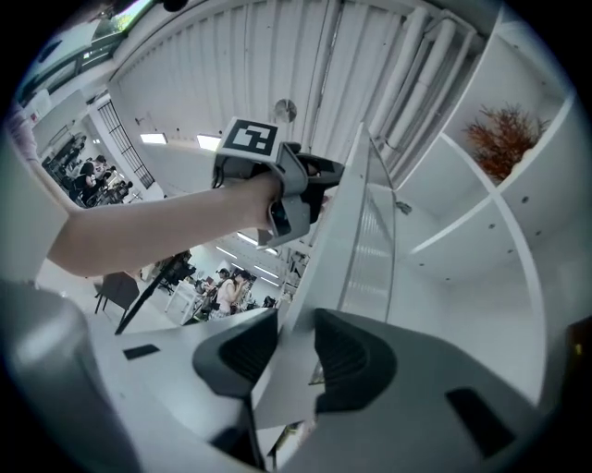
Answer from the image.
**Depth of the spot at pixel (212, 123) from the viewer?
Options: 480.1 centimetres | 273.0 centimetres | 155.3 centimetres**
155.3 centimetres

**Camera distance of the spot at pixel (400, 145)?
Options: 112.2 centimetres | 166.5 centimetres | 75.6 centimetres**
75.6 centimetres

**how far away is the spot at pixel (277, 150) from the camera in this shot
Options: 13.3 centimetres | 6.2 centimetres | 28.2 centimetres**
13.3 centimetres

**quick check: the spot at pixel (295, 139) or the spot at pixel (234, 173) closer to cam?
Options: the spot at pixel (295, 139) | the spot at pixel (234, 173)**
the spot at pixel (234, 173)

